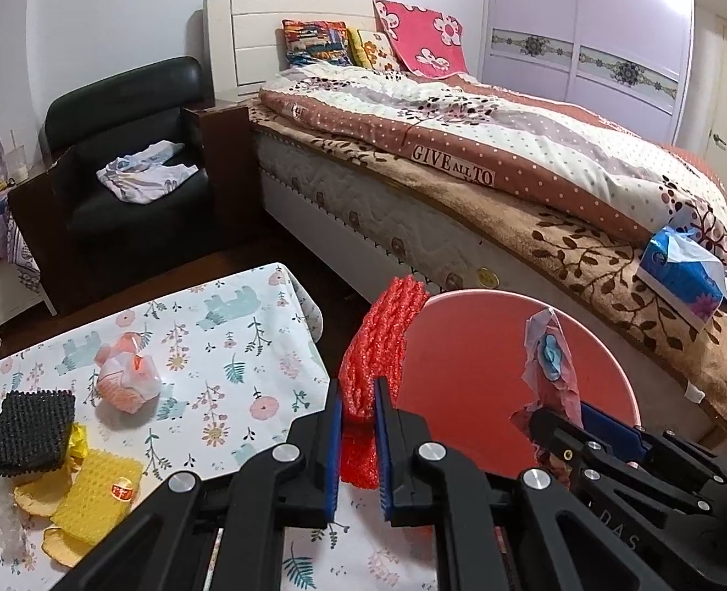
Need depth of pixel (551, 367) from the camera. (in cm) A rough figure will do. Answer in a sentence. That's 16 cm.
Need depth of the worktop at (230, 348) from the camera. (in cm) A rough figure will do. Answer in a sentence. That's 28 cm.
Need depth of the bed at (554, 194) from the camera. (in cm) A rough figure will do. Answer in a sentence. That's 45 cm.
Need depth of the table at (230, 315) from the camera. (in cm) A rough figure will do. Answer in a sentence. That's 31 cm.
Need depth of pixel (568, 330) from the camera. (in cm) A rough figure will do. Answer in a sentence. That's 27 cm.
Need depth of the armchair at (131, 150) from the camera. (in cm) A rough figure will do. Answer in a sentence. That's 110 cm.
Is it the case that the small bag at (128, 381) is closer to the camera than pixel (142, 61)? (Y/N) Y
